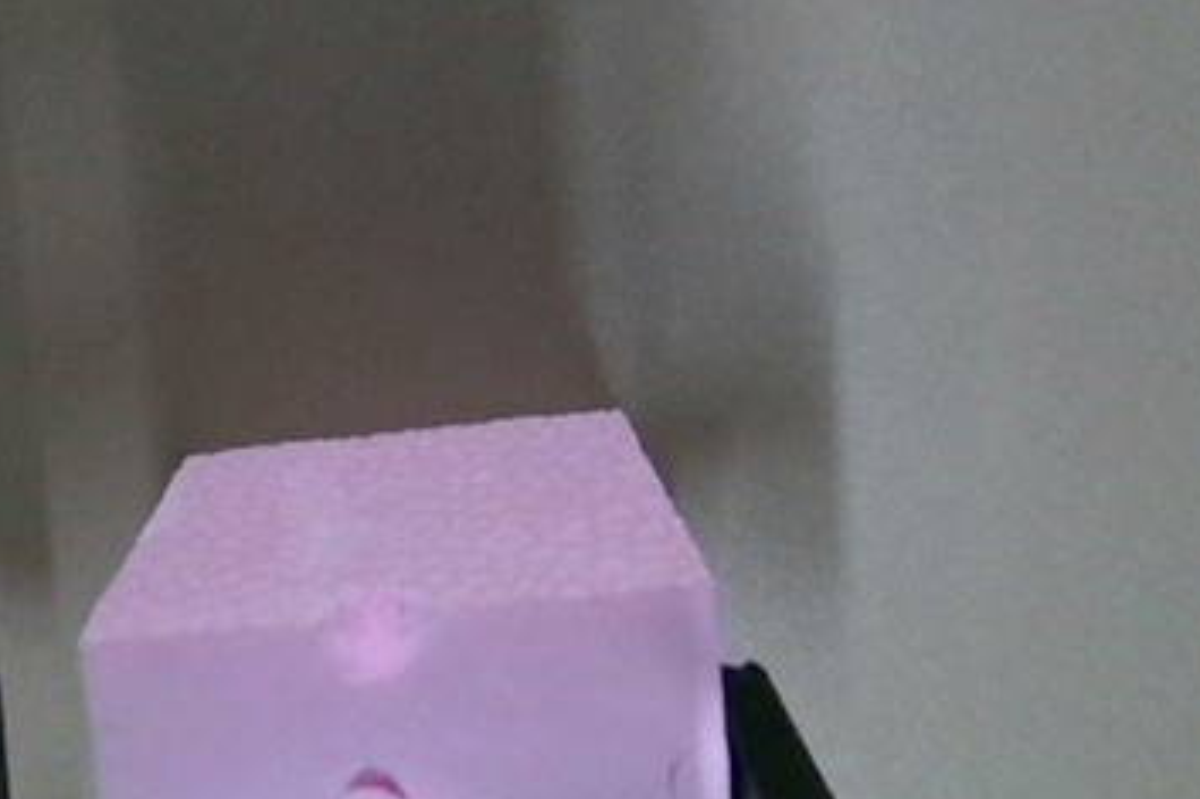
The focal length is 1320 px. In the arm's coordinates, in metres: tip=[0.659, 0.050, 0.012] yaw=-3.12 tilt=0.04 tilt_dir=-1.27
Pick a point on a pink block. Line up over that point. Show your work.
Pink block: at (402, 759)
Where the gripper would land: (352, 695)
Error right in the picture ≈ 0.007 m
Error up in the picture ≈ 0.012 m (as if seen from straight overhead; perspective puts the point's pixel below the landing spot)
Picture right, in the arm's axes = (cos(yaw), sin(yaw)) = (cos(-3.12), sin(-3.12)) = (-1.000, -0.022)
Picture up, in the arm's axes = (-sin(yaw), cos(yaw)) = (0.022, -1.000)
Move = error right × picture right + error up × picture up = 0.007 × (-1.000, -0.022) + 0.012 × (0.022, -1.000) = (-0.007, -0.012) m
Goal = tip + move = (0.659, 0.050) + (-0.007, -0.012) = (0.652, 0.038) m
Length of the move = √((-0.007)² + (-0.012)²) = 0.014 m
Lined up before moving (within 0.02 m)? 0.014 < 0.02, so yes
